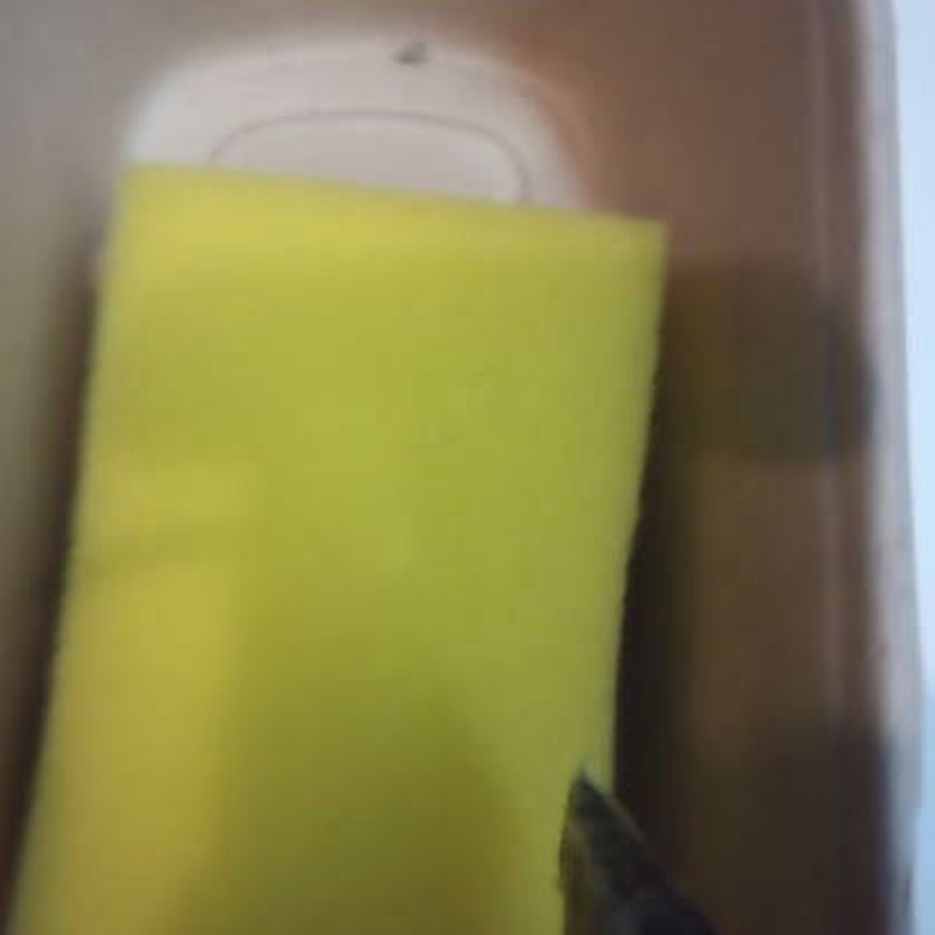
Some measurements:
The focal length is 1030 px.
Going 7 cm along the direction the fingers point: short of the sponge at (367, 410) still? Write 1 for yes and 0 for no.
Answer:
0
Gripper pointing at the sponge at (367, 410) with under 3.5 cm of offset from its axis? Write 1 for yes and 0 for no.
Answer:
1
